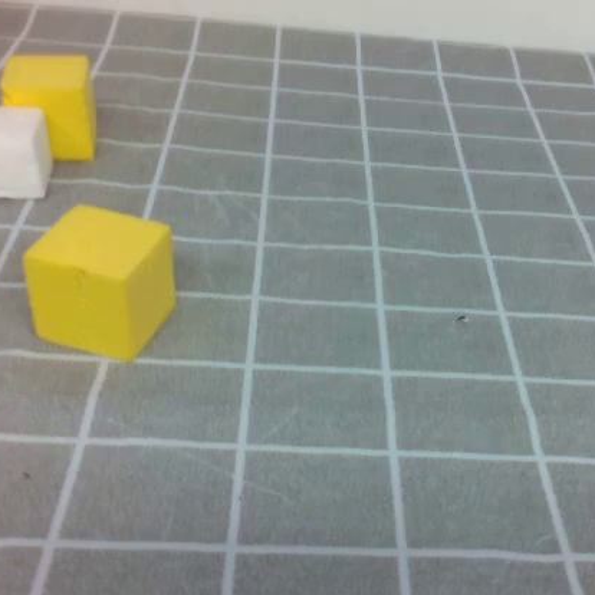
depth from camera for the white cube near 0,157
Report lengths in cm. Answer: approx. 35.7 centimetres
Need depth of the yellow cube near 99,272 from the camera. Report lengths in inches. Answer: approx. 11.0 inches
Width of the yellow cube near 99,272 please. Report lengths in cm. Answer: approx. 5.3 centimetres
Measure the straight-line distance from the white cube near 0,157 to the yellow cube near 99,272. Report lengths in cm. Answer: approx. 11.5 centimetres
